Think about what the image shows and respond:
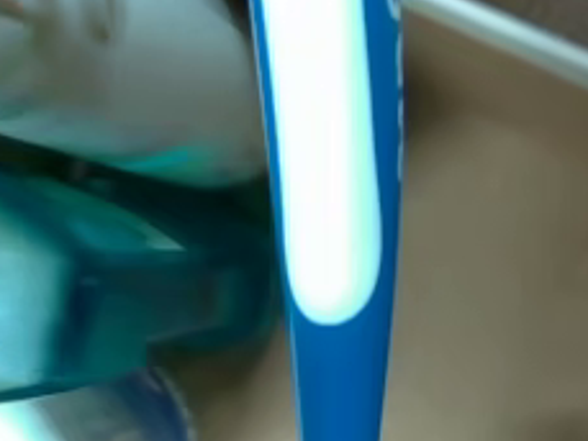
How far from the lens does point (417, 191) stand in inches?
9.20

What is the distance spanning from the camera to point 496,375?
0.227 metres

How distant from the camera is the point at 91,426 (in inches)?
7.40

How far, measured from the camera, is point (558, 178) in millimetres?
224

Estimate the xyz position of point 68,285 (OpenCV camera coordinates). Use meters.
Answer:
(-0.032, 0.010, 0.121)

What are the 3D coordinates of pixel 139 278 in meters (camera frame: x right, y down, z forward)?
(-0.026, 0.010, 0.145)

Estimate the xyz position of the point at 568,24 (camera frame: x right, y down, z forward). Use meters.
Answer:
(0.074, -0.053, 0.226)

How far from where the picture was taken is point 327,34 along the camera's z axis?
69 mm

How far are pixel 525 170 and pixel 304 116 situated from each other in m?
0.167

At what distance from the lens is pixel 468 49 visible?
15.9 cm

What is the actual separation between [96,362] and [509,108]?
143 mm

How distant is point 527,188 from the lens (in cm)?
22.6

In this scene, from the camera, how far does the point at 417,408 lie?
23.2cm

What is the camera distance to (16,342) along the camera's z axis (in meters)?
0.116
